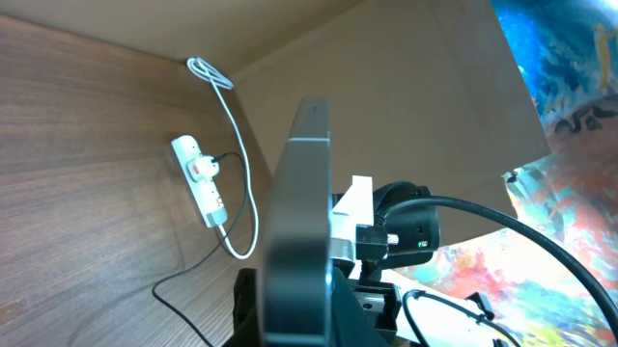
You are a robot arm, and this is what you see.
<question>Tell me if the spot at (538,44) is beyond 1000 mm from the camera. (Y/N)</question>
<answer>Y</answer>
<question>Tell me if the spot at (416,69) is beyond 450 mm from the camera. (Y/N)</question>
<answer>Y</answer>
<question>Tell me if the spot at (215,206) is beyond 1000 mm from the camera. (Y/N)</question>
<answer>N</answer>
<question>Tell me if the spot at (393,58) is beyond 1400 mm from the camera. (Y/N)</question>
<answer>N</answer>
<question>Tell me if the spot at (379,38) is beyond 700 mm from the camera. (Y/N)</question>
<answer>Y</answer>
<question>Tell me if the spot at (138,125) is beyond 1000 mm from the camera. (Y/N)</question>
<answer>N</answer>
<question>How far does the camera sit from the spot at (532,68)? Use mm. Use a full sentence.</question>
<answer>As far as I can tell, the spot at (532,68) is 1962 mm from the camera.</answer>
<question>Please give distance of the spot at (215,206) from the spot at (538,44). Use mm. Use a full sentence.</question>
<answer>Going straight from the spot at (215,206) to the spot at (538,44) covers 2243 mm.</answer>
